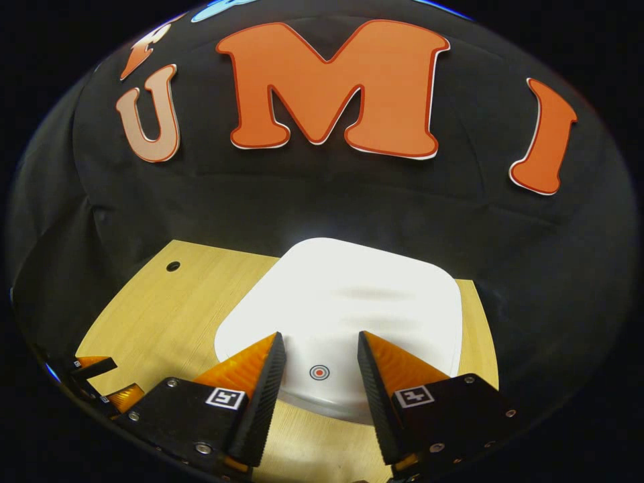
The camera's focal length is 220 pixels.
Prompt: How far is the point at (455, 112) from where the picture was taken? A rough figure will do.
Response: It's roughly 0.21 m from the lens.

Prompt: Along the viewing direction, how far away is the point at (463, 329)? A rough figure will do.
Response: 0.39 m from the camera.

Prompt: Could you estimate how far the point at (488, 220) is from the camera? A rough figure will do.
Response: It's roughly 0.34 m from the lens.

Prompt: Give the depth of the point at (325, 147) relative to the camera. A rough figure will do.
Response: The depth is 0.31 m.

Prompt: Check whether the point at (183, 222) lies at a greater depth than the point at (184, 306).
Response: Yes

